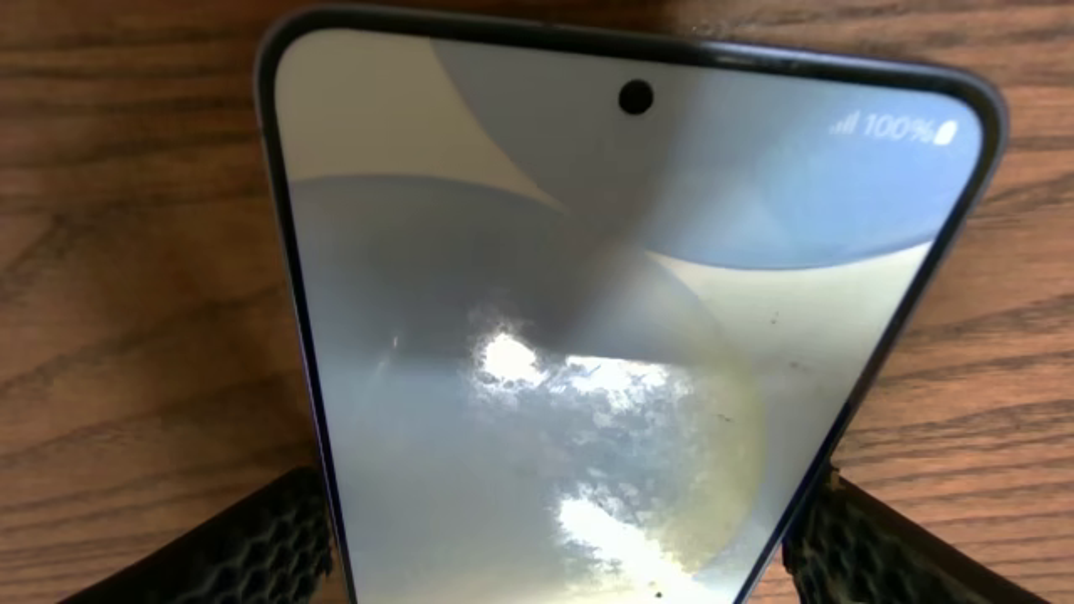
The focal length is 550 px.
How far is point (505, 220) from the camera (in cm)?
6.1
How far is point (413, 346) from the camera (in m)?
0.071
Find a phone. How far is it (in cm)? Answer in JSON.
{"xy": [621, 225], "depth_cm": 6.1}
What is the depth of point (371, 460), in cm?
8.3
